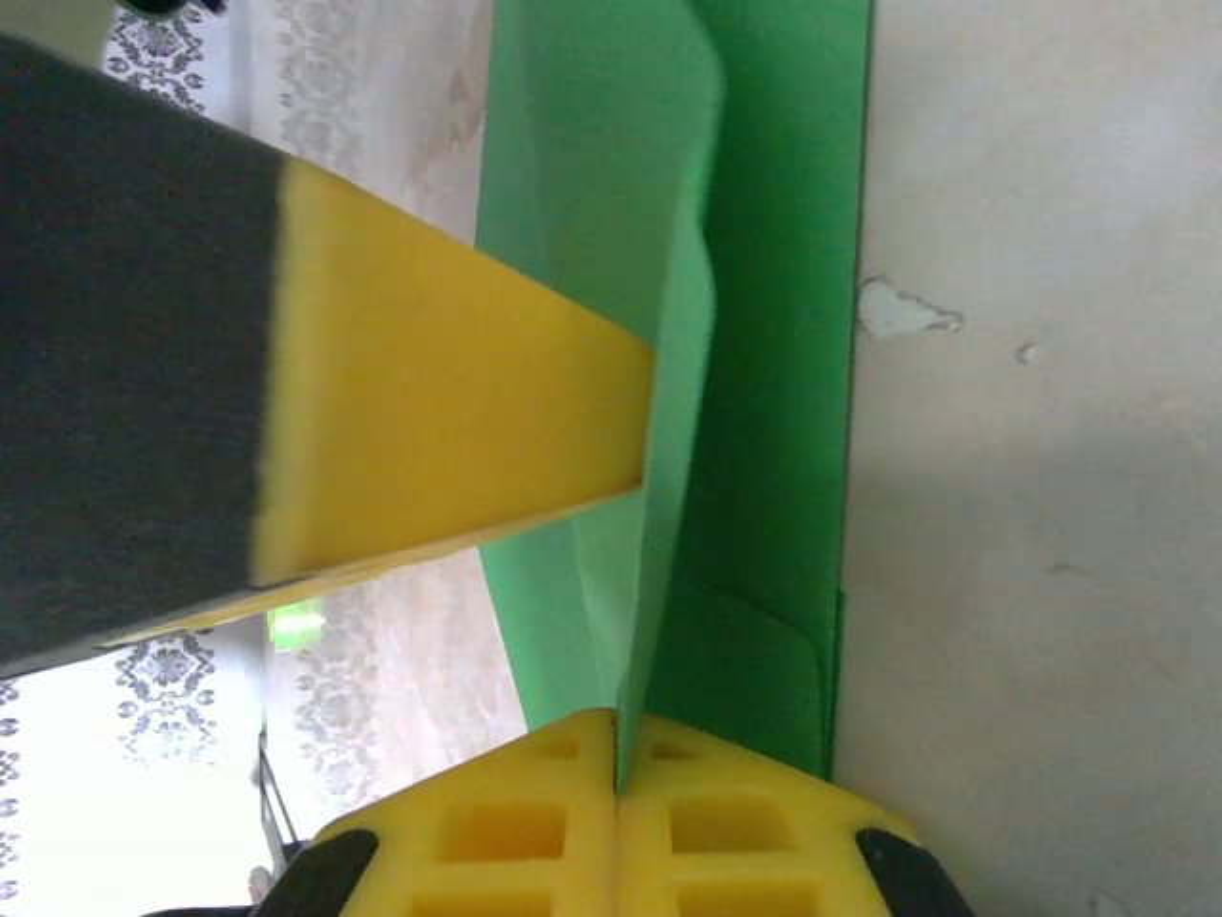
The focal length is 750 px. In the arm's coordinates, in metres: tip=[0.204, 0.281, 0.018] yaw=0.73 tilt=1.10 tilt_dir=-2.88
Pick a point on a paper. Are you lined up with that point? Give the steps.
Paper: at (764, 383)
Where the gripper would land if lowered vertically: (698, 731)
Gap right in the picture: about 0.013 m
Gap up in the picture: about 0.045 m
Picture right, in the arm's axes = (cos(yaw), sin(yaw)) = (cos(0.73), sin(0.73)) = (0.745, 0.667)
Picture up, in the arm's axes = (-sin(yaw), cos(yaw)) = (-0.667, 0.745)
Move = gap right * picture right + gap up * picture up = 0.013 * (0.745, 0.667) + 0.045 * (-0.667, 0.745) = (-0.020, 0.042) m
New position = tip + move = (0.204, 0.281) + (-0.020, 0.042) = (0.184, 0.323) m
Distance to move = sqrt((-0.020)^2 + 0.042^2) = 0.047 m
Lined up (within 0.02 m)? 0.047 >= 0.02, so no
